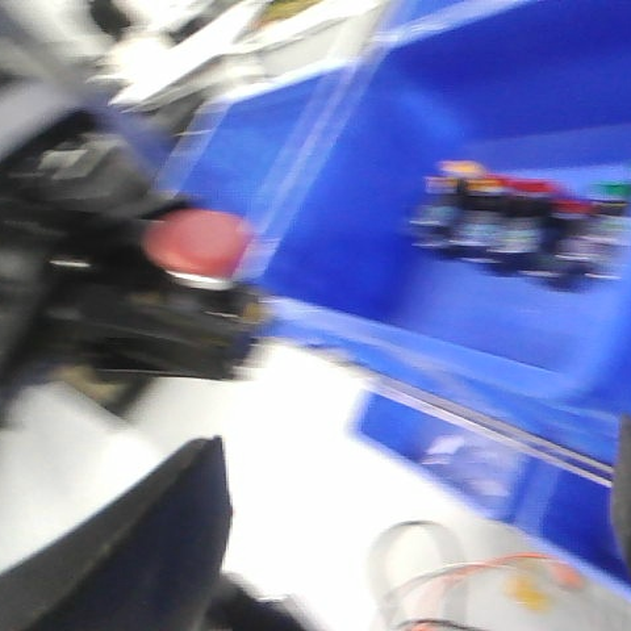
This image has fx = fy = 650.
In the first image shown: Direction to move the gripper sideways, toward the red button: left.
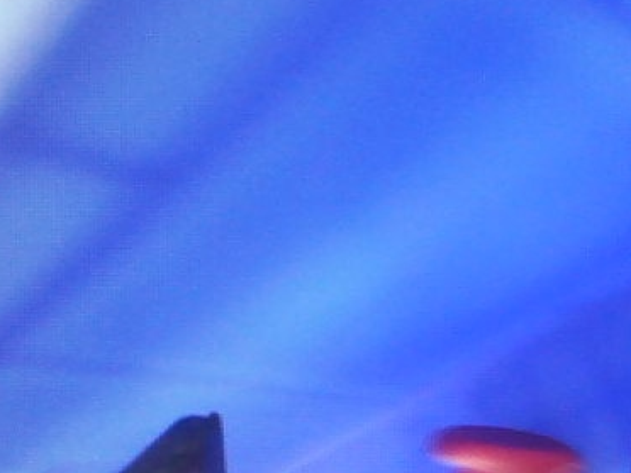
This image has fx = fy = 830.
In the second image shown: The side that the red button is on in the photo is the right.
